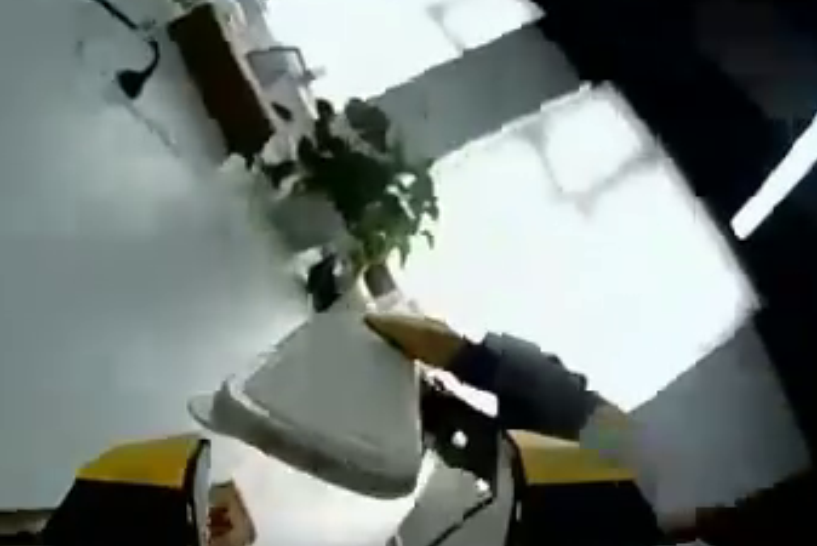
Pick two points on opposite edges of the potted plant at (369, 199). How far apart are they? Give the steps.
True size ≈ 34.0 cm
Edge pixels: (310, 128), (410, 247)
Size in pixels = √((410 - 310)² + (247 - 128)²) = 155 px
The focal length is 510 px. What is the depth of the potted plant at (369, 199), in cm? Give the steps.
Depth = focal length · true size / size in pixels = 510 · 34.0 / 155 = 111.9 cm
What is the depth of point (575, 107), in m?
3.129
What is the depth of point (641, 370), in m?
2.403
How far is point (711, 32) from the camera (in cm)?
220.5
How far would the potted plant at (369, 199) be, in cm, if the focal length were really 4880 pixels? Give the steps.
Depth = focal length · true size / size in pixels = 4880 · 34.0 / 155 = 1070.5 cm
